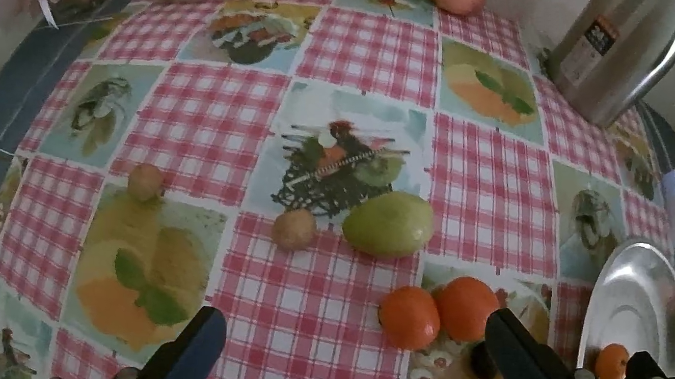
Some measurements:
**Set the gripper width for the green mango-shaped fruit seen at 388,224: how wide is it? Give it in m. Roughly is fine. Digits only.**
0.04

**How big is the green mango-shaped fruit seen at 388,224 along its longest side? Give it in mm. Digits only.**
52

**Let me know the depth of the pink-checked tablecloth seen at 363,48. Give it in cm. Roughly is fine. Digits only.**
26

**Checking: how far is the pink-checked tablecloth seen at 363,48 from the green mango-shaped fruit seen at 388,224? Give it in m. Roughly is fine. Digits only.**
0.18

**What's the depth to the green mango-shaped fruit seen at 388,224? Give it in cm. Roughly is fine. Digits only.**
17

